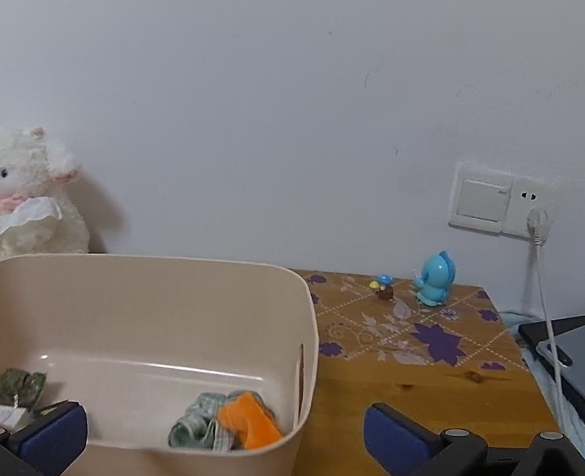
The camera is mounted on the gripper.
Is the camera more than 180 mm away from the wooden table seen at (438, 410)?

yes

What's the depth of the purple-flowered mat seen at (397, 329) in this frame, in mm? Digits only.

500

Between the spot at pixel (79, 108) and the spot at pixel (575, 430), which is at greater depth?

spot at pixel (79, 108)

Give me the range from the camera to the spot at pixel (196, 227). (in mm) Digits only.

616

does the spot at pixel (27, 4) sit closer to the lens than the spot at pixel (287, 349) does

no

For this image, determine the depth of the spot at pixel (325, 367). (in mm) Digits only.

426

